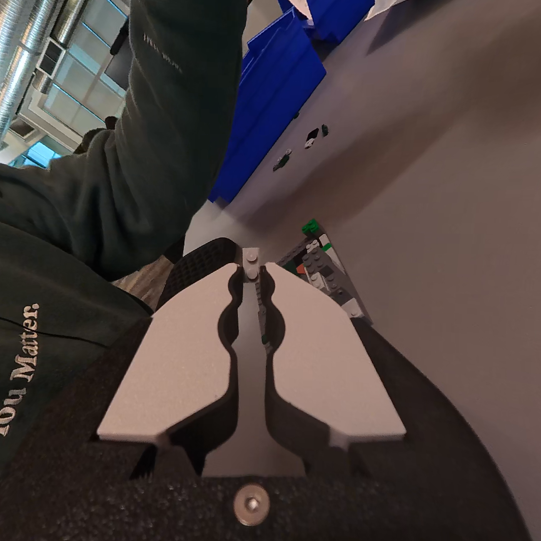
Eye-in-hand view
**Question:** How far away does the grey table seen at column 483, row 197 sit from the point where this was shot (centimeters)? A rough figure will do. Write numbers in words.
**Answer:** twenty-one centimetres

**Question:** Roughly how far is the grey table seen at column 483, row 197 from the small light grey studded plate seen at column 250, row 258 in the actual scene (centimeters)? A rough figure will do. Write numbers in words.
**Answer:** seventeen centimetres

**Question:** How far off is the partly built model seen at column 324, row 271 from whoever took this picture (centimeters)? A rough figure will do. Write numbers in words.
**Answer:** twenty-eight centimetres

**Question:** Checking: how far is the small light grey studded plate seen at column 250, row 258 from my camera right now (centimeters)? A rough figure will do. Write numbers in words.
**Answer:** thirteen centimetres

